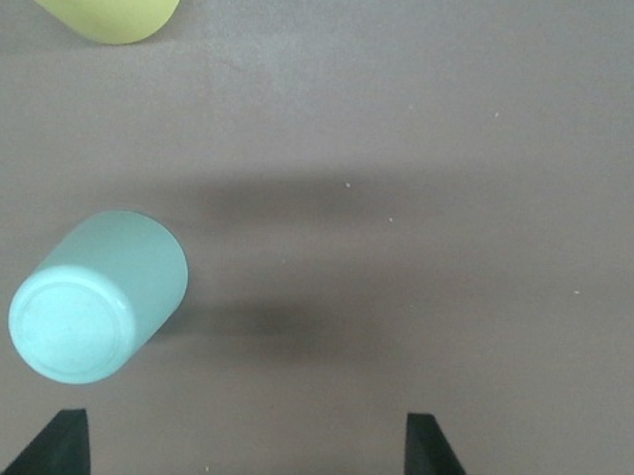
- which is nearer, the spot at pixel (x=513, y=454) or the green cup at pixel (x=98, y=297)
- the green cup at pixel (x=98, y=297)
- Report the depth value at the spot at pixel (x=267, y=167). Report lengths in cm.
- about 30.0 cm
- How far does the spot at pixel (x=547, y=122) lie from the point of view of this shot in cm?
- about 30.4 cm
- please estimate depth for the spot at pixel (x=537, y=77)
Report lengths in cm.
- about 29.8 cm
- Find the distance between the spot at pixel (x=369, y=365) and the camera. Report lengths in cm.
- about 33.3 cm
- Find the distance between the green cup at pixel (x=98, y=297) and the spot at pixel (x=513, y=454). Report lengths in cm.
- about 28.0 cm
